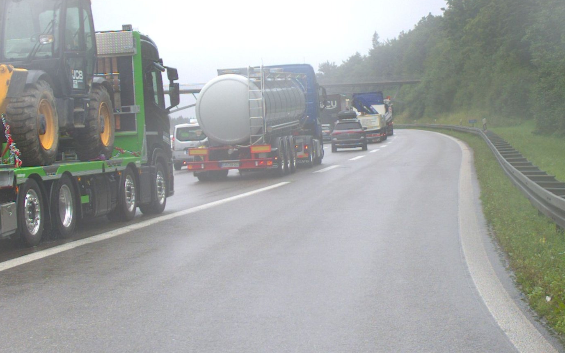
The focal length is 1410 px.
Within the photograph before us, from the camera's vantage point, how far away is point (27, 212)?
57.2 feet

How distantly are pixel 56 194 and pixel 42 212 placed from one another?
0.34m

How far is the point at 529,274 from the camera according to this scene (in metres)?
13.7

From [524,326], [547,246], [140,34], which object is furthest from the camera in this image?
[140,34]

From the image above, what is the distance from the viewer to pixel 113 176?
21.1 metres

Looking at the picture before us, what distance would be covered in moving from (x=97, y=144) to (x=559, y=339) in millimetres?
12169

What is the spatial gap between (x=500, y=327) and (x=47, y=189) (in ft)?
29.5

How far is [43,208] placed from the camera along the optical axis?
1824 centimetres

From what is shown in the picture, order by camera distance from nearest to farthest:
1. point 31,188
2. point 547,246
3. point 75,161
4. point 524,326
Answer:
point 524,326 → point 547,246 → point 31,188 → point 75,161

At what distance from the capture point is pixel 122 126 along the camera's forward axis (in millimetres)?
22107

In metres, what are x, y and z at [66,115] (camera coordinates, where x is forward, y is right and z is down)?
(19.67, -3.03, -0.86)

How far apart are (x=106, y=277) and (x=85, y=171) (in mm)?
6130

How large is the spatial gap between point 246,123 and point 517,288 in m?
26.4

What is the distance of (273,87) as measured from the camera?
3940 centimetres

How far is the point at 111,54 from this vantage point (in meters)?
23.6

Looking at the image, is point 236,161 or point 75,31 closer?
point 75,31

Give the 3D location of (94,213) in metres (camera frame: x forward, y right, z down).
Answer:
(20.51, -2.75, 0.54)

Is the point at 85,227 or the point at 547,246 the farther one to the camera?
the point at 85,227

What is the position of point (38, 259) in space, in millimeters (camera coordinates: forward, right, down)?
(15982, -2780, 941)

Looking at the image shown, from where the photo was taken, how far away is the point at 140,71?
2347 cm

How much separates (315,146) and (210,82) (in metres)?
7.39

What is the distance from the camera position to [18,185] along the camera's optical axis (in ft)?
56.8

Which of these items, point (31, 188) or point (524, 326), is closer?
point (524, 326)
